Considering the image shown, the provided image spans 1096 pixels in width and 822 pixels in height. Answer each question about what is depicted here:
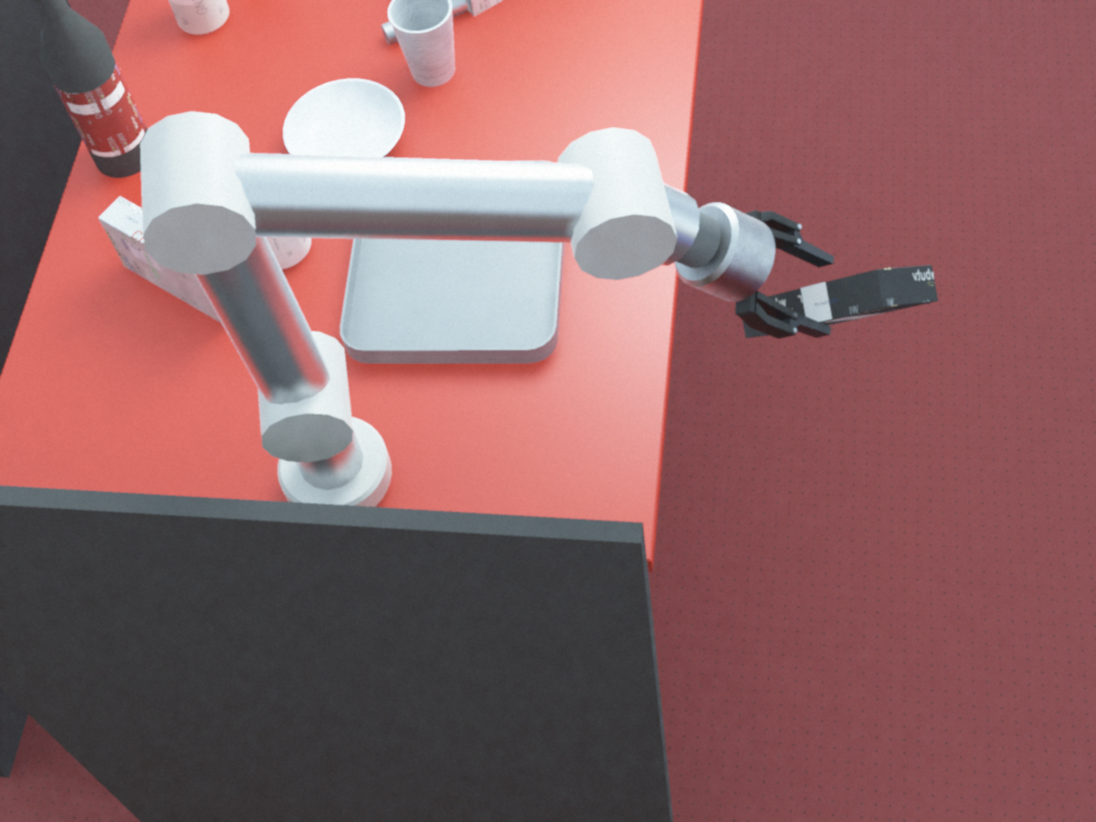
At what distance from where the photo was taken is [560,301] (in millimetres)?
1786

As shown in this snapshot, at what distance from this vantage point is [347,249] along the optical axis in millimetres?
1861

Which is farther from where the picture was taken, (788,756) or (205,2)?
(788,756)

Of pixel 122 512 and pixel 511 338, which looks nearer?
pixel 122 512

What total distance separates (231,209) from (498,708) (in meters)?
0.719

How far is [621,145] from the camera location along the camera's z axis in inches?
53.47

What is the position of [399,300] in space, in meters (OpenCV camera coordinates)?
(-0.169, -0.125, 1.812)

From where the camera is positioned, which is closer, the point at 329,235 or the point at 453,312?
the point at 329,235

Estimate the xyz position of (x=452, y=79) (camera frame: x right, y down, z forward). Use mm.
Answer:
(-119, -413, 1986)

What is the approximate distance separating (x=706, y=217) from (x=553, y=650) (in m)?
0.461

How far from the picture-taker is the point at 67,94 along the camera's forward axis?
1.832 meters

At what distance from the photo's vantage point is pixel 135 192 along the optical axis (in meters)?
1.940

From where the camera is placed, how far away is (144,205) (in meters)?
1.262

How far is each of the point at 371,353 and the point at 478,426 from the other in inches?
5.87

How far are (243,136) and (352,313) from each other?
0.514m

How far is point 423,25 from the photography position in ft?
6.464

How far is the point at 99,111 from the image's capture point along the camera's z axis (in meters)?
1.856
